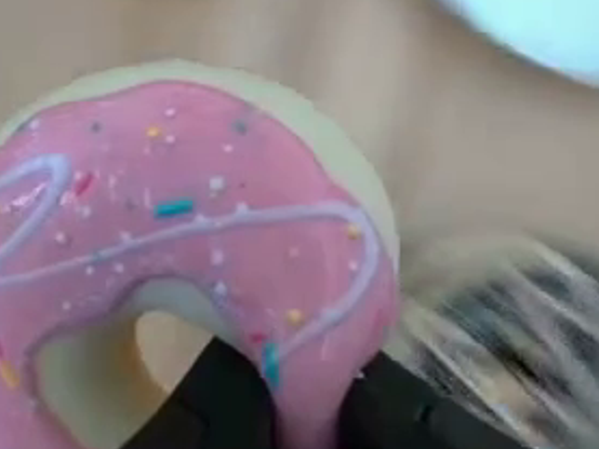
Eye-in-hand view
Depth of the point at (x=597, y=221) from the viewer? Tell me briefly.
29.5 cm or so.
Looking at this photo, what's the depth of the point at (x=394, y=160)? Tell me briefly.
Estimated at 28.7 cm.
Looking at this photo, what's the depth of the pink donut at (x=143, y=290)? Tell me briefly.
Maybe 8.6 cm.
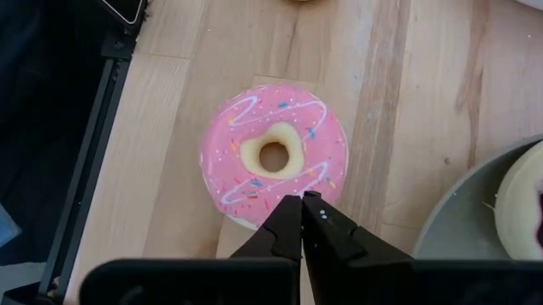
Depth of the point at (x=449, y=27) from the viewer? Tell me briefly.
17.1 cm or so.
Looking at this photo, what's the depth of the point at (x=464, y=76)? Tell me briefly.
Estimated at 16.5 cm.
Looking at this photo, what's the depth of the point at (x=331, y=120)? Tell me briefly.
Maybe 14.5 cm.
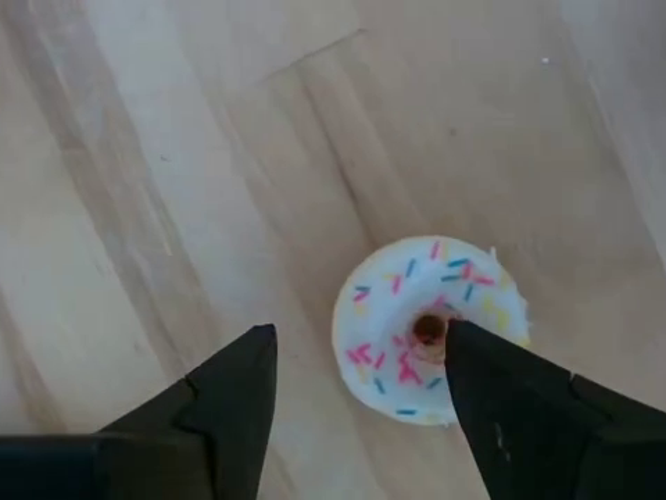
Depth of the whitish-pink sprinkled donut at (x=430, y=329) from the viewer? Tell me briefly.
11.7 cm or so.
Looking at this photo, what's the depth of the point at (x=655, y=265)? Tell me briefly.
Estimated at 12.7 cm.
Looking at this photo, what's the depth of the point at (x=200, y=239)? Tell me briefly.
Maybe 13.4 cm.
